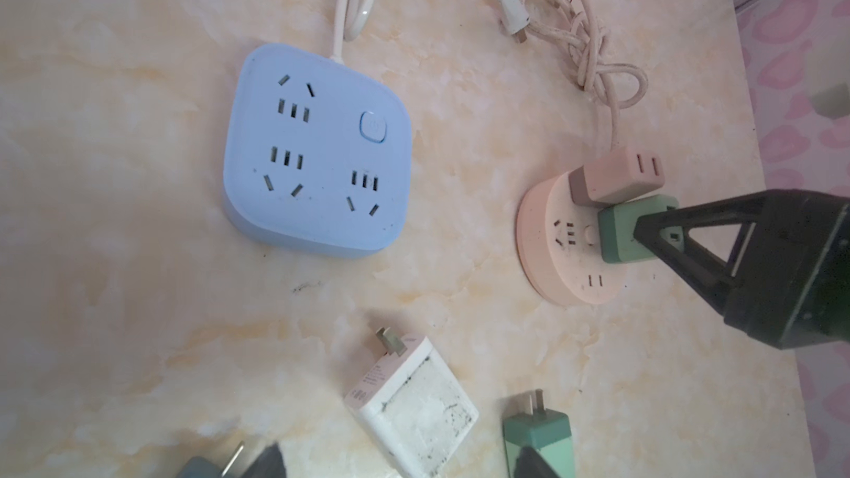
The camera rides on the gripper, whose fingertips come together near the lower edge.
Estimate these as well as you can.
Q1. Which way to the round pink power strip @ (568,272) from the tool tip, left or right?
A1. Right

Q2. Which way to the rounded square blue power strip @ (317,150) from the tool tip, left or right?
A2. Left

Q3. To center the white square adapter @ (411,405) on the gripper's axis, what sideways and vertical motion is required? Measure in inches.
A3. Right by 0.3 in / down by 2.2 in

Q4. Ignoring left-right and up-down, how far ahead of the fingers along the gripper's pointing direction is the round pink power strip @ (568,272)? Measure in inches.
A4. Approx. 6.5 in

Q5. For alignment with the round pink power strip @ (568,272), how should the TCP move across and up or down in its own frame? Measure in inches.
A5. Right by 4.9 in / down by 1.2 in

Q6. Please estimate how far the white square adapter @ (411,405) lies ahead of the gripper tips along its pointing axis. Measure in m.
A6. Approx. 0.072 m

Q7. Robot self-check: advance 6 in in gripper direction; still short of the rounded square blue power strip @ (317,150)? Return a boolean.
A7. False

